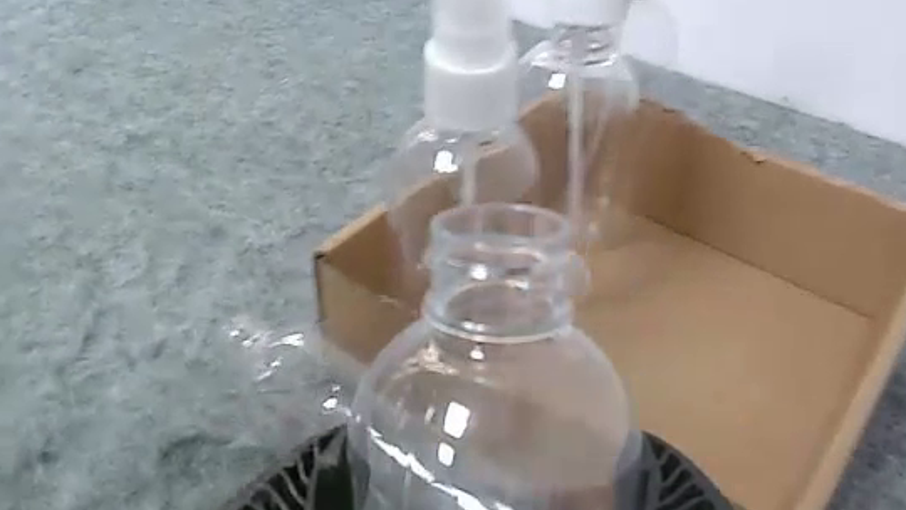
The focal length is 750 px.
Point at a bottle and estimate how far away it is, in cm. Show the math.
Location: (494, 445)
Edge pixels: (349, 450), (640, 450)
Size in pixels = 640 - 349 = 291 px
Real size ≈ 4.5 cm
Depth = focal length × real size / size in pixels = 750 × 4.5 / 291 = 11.6 cm
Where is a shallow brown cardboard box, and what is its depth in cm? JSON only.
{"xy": [755, 302], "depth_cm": 30.0}
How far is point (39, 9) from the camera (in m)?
0.463
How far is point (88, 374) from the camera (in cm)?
25.8
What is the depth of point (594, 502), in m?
0.113
